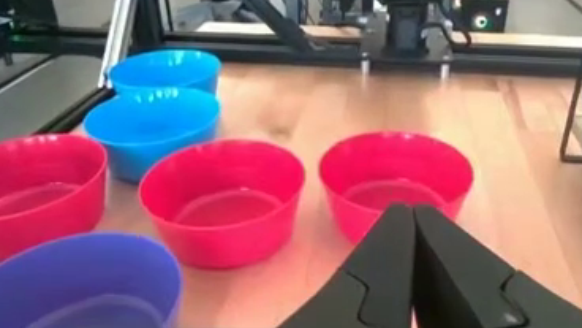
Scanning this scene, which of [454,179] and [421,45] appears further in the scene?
[421,45]

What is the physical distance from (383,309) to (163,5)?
0.631 metres

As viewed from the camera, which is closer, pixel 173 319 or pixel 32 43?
pixel 173 319

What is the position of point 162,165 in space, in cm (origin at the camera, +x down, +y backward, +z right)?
(0.1, -37.5, -8.7)

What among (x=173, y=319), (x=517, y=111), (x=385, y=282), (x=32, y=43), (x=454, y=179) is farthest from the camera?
(x=32, y=43)

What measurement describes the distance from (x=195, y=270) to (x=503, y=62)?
41.1cm

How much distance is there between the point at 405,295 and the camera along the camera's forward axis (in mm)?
69

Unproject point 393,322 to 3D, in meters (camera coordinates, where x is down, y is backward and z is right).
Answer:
(0.019, -0.062, 0.012)

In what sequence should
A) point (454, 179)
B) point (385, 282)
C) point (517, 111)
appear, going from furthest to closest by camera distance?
point (517, 111)
point (454, 179)
point (385, 282)

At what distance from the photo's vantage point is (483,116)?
0.486 meters

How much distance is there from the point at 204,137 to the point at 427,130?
198mm

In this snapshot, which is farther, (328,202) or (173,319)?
(328,202)

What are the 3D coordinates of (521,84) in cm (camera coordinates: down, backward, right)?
(-8.5, -53.9, 24.8)

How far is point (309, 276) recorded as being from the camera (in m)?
0.329

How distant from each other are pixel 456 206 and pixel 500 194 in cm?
7.0

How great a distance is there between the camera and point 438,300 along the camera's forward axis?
8.3 cm

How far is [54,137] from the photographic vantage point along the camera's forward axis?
15.97 inches

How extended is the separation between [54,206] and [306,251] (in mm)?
155

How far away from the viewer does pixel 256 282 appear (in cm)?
32.9

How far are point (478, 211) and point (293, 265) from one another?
140mm

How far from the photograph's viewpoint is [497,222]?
0.356 meters

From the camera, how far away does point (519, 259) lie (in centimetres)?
32.4

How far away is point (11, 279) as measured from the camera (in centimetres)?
29.1
